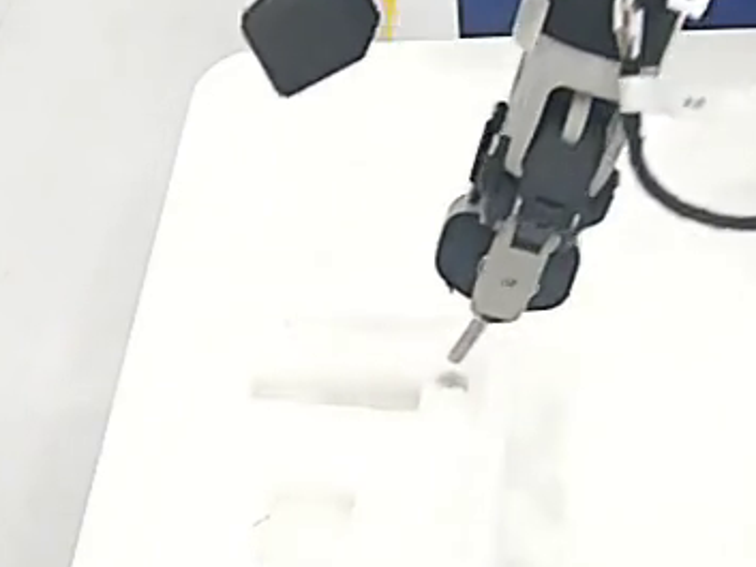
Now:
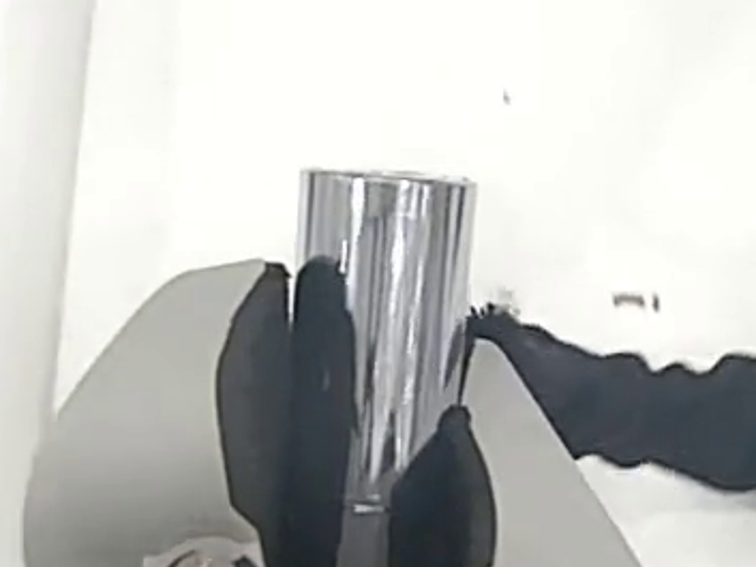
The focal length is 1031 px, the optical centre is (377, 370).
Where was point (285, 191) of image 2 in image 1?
out of view
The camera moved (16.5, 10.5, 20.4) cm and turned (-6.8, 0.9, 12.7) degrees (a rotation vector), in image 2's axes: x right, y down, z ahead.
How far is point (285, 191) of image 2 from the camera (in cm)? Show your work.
In image 1: out of view, so can't triangulate
Depth by eye ≈ 30.7 cm
